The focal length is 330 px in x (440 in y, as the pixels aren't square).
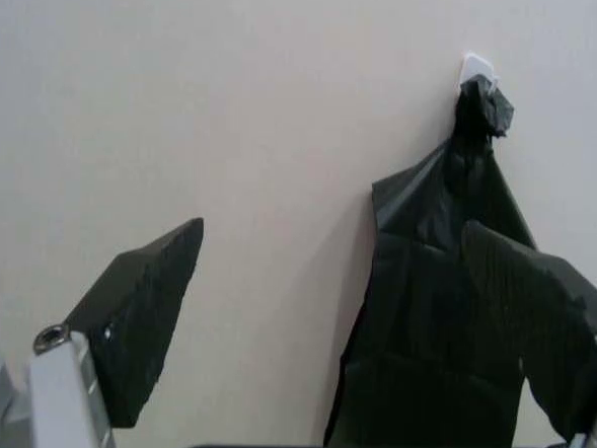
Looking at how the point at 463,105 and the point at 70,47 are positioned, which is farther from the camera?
the point at 463,105

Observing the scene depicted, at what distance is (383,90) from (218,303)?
0.948ft

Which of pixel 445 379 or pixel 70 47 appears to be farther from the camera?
pixel 445 379

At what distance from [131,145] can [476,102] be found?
16.38 inches

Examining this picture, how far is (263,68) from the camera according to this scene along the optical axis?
387mm

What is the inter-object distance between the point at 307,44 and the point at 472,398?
42.3cm

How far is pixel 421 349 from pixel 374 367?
0.240ft

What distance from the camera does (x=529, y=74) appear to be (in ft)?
1.587

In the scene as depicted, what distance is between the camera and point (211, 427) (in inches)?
15.61

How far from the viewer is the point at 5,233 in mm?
332

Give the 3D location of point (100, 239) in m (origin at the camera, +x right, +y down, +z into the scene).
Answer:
(-0.211, 0.013, 0.355)

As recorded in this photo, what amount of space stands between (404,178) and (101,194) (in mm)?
352

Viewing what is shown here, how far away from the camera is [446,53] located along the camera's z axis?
0.447 meters

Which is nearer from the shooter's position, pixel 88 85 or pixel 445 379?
pixel 88 85

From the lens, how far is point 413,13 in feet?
1.414

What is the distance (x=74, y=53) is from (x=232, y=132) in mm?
166

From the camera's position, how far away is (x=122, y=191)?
0.357 m

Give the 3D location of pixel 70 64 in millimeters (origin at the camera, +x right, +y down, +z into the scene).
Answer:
(-231, -121, 338)

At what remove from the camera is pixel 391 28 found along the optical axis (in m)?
0.425

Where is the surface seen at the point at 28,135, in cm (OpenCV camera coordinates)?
(-26.9, -6.6, 33.3)

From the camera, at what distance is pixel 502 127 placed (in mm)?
424
